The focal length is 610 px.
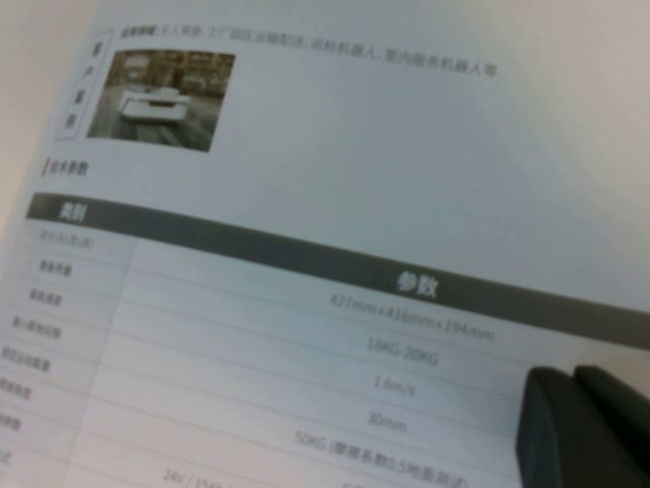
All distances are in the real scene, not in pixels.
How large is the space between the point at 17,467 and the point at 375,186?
0.117 m

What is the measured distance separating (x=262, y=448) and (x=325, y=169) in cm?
7.0

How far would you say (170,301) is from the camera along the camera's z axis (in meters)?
0.158

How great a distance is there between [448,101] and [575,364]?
6.9cm

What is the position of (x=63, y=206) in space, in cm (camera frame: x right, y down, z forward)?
(-7.4, -1.4, 17.6)

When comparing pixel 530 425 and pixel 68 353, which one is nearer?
pixel 530 425

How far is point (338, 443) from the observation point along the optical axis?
14.1 cm

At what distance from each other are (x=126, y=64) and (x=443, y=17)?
9.2cm

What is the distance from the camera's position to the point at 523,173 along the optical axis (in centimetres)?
14.5

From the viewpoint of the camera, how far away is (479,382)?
0.447 ft

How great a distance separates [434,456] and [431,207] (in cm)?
5.7

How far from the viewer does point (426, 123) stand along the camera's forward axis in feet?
0.506

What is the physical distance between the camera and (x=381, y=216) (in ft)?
0.497

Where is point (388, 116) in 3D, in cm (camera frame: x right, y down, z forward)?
(1.7, -3.6, 15.7)

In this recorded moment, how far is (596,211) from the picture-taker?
0.455 ft

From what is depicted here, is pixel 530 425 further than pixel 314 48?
No

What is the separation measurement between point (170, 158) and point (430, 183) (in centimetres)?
7.1

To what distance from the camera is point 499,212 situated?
14.4 cm

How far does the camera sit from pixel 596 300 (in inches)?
5.27

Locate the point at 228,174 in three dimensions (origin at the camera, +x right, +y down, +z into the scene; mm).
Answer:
(-25, -22, 163)
